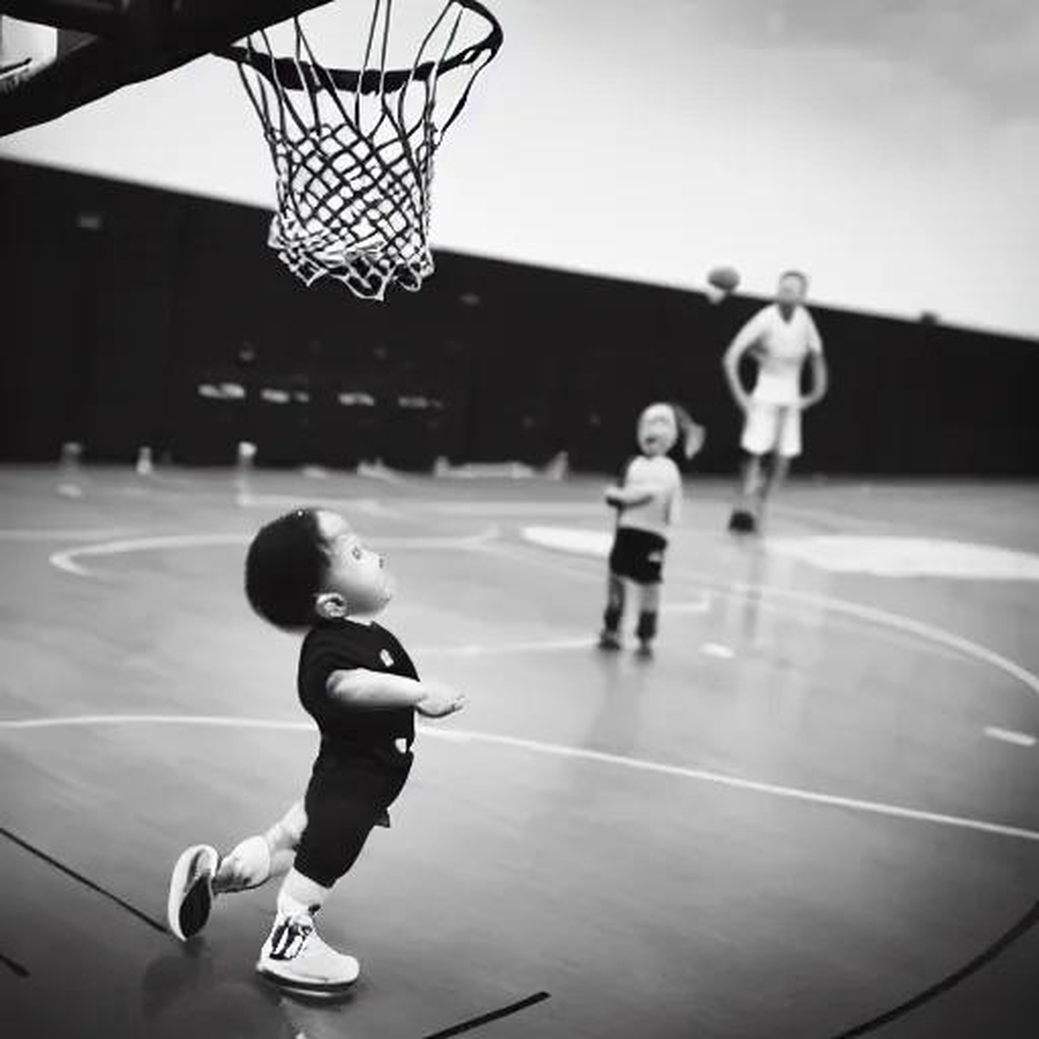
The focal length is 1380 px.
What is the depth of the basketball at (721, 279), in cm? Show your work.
Opposite edges: (706, 279), (740, 279)
Real size ≈ 31.0 cm
Apparent size = 740 - 706 = 34 px
Distance from the camera = focal length × real size / apparent size = 1380 × 31.0 / 34 = 1258.2 cm
